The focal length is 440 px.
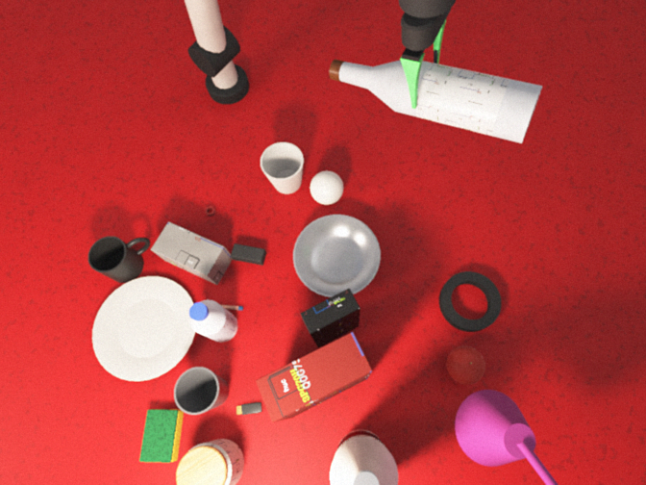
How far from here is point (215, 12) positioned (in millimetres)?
845

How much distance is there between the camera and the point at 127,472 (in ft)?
2.631

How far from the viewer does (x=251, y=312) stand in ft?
2.914

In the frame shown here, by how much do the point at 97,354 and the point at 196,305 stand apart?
27.5 centimetres

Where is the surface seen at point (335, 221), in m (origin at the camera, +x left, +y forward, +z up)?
(-0.025, 0.912, 0.043)

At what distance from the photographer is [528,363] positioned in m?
0.820

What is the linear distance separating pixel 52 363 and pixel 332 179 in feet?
2.156

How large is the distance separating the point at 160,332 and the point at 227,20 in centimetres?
80.8

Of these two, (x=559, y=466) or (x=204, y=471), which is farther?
(x=559, y=466)

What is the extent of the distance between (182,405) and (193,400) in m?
0.052

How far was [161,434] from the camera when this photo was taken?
2.587ft

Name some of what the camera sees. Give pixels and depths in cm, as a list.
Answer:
- bottle (212, 320): 76.3 cm
- box (313, 378): 62.9 cm
- cup (283, 166): 98.1 cm

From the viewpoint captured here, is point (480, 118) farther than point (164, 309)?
No

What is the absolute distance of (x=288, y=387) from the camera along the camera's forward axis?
2.058 ft

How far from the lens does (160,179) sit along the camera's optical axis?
1007 millimetres

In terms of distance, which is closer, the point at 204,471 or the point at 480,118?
the point at 480,118

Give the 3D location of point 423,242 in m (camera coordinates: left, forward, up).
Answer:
(-0.211, 0.916, 0.001)

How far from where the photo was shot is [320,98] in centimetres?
105.7
